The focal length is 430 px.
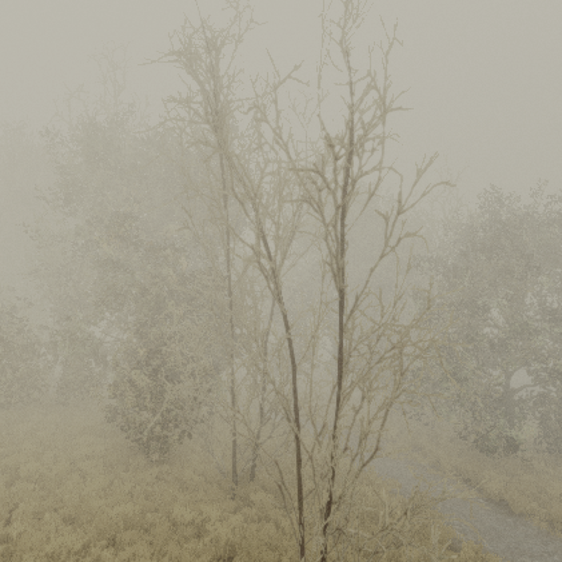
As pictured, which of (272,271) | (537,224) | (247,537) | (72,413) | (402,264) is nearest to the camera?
(272,271)

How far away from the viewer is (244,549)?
30.0ft

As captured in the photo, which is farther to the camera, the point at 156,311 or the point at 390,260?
the point at 390,260

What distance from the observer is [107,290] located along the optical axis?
52.4 feet

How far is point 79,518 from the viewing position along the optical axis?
1007 cm

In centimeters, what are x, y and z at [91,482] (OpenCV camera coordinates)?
(-504, 528, 1219)

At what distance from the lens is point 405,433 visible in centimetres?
2241

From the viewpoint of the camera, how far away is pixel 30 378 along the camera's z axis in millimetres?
19042

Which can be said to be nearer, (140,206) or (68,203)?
(68,203)

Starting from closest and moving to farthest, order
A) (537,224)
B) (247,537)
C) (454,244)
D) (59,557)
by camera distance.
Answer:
1. (59,557)
2. (247,537)
3. (537,224)
4. (454,244)

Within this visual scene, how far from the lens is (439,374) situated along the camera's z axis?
59.7ft

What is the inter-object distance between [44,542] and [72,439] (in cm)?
700

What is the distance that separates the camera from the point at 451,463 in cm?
1761

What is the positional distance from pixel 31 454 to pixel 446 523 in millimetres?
11703

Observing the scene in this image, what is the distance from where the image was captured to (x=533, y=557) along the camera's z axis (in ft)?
36.1

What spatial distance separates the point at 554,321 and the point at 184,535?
51.2ft

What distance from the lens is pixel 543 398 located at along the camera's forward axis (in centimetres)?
2057

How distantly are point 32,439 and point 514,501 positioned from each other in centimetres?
1501

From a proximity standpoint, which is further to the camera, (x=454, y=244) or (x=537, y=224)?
(x=454, y=244)

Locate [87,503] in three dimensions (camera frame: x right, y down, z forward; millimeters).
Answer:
(-4284, 4866, 10197)

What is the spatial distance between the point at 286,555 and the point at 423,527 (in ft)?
13.4

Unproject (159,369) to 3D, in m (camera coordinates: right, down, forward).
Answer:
(-3.99, 2.80, 14.63)

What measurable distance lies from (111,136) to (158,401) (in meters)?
12.3
